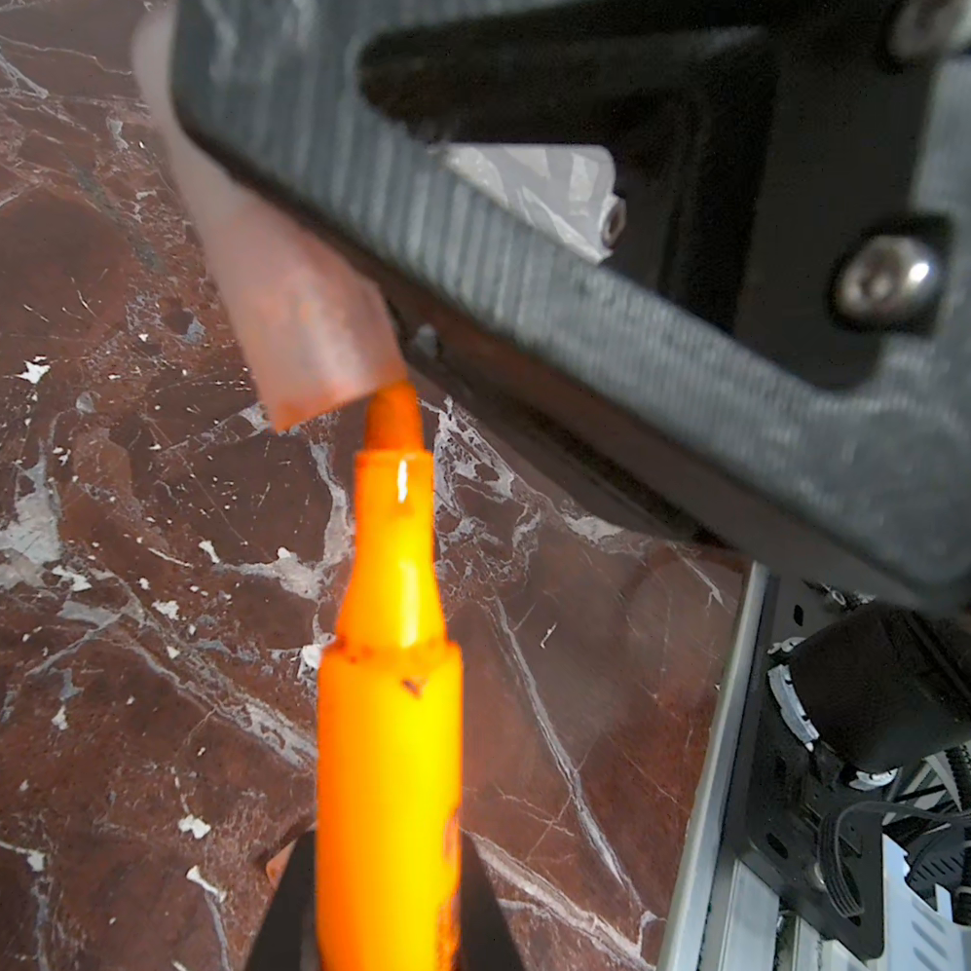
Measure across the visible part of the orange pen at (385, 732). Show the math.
Physical size ≈ 1.4 cm
Endpoints: (318, 732), (462, 734)
Apparent size = √((462 − 318)² + (734 − 732)²) = 144 px
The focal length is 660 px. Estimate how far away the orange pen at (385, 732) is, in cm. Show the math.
Depth = focal length × physical size ÷ apparent size = 660 × 1.4 ÷ 144 = 6.4 cm
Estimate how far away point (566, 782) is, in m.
0.255
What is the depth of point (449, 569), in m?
0.294
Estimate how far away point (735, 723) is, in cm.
31.3
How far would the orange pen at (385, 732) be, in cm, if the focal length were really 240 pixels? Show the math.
Depth = focal length × physical size ÷ apparent size = 240 × 1.4 ÷ 144 = 2.3 cm
